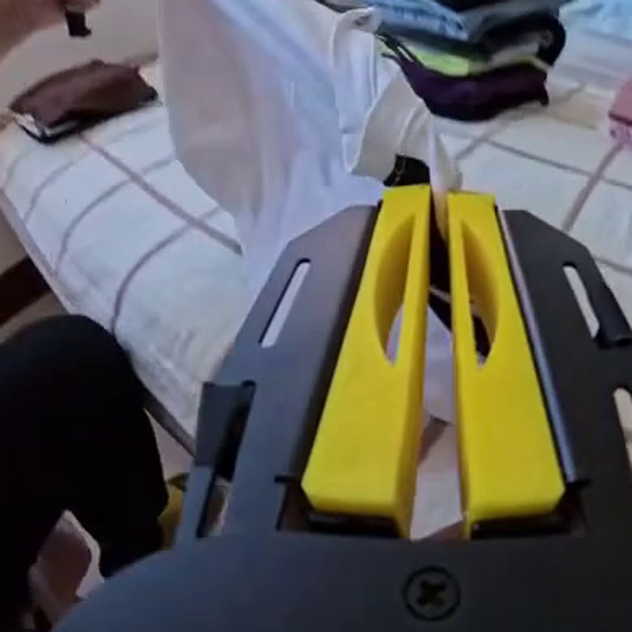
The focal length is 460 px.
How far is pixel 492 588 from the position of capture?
0.047m

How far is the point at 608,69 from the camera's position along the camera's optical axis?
92.6cm

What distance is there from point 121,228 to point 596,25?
1761 millimetres

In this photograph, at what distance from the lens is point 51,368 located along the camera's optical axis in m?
0.461

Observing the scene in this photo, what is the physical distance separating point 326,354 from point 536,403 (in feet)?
0.121

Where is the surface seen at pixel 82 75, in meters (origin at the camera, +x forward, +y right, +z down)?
(0.954, -0.587, -0.529)

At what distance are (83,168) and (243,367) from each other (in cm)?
81.8

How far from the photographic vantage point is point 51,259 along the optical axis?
2.230 feet

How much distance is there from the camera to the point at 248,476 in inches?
2.74

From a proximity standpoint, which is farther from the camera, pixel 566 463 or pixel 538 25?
pixel 538 25

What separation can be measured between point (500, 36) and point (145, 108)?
74.2 cm

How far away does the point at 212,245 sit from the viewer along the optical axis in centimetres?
53.0

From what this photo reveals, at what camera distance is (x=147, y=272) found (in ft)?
1.745

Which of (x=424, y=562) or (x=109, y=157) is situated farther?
(x=109, y=157)

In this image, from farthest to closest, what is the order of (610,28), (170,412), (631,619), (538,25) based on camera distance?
(610,28) → (538,25) → (170,412) → (631,619)

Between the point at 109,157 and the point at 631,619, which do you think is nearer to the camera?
the point at 631,619

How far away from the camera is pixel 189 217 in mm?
581

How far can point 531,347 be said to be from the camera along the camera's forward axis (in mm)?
75

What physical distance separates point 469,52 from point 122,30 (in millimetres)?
1155

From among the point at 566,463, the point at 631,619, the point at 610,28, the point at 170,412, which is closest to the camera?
the point at 631,619

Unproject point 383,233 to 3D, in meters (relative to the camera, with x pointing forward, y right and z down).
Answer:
(0.101, 0.015, -0.018)

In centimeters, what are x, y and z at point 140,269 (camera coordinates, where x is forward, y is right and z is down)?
(54.0, -21.0, -5.0)

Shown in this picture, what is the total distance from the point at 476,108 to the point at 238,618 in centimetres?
81.6
